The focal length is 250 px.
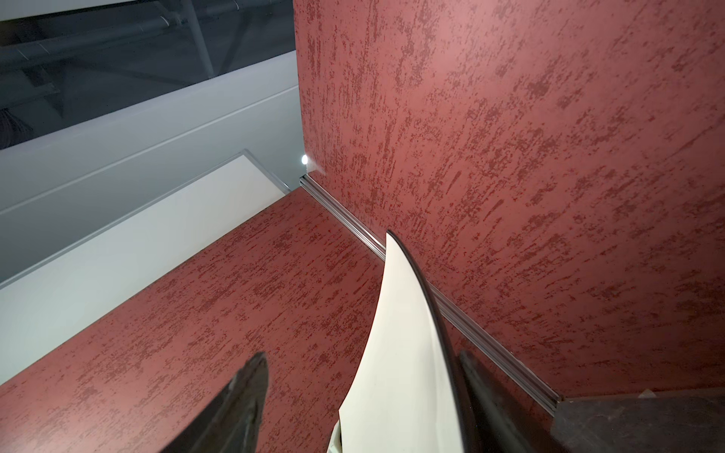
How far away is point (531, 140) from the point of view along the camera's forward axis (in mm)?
370

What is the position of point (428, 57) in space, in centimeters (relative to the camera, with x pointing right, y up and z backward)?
(11.1, 24.2, -40.4)

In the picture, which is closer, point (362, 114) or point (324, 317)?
point (362, 114)

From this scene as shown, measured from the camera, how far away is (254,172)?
3.132 ft

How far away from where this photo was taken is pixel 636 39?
0.258 m

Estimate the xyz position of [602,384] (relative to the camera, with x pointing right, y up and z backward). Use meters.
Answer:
(0.502, -0.316, -0.523)

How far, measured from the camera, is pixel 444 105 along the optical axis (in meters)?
0.429

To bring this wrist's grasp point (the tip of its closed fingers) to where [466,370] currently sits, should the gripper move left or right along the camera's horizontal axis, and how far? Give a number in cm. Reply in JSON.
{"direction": "right", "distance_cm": 3.5}

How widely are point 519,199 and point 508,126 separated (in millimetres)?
122

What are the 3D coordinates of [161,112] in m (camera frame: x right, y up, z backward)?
(-1.121, 0.575, -1.447)

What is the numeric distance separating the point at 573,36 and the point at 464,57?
12.4cm

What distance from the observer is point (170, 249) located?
0.754 meters

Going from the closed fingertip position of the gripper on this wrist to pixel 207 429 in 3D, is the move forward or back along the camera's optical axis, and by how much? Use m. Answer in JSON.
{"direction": "back", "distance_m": 0.032}

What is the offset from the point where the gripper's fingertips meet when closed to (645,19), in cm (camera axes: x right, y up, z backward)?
(28.1, 23.4, -15.3)

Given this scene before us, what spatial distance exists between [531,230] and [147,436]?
2.749 feet

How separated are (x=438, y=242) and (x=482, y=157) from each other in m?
0.248

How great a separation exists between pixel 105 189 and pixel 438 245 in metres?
1.858

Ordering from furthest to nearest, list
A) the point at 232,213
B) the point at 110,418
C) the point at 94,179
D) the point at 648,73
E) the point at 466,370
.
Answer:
the point at 94,179 → the point at 232,213 → the point at 110,418 → the point at 648,73 → the point at 466,370

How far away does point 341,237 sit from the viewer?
2.752 ft

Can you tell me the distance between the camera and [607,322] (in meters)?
0.444

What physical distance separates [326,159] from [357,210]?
6.98 inches

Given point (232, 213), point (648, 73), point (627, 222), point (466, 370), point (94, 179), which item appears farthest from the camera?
point (94, 179)

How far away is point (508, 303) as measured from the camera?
58.4 cm

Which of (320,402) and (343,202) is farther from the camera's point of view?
(343,202)

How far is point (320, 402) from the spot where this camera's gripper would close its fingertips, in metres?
0.609

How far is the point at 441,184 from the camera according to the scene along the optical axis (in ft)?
1.721

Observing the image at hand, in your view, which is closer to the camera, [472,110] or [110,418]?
[472,110]
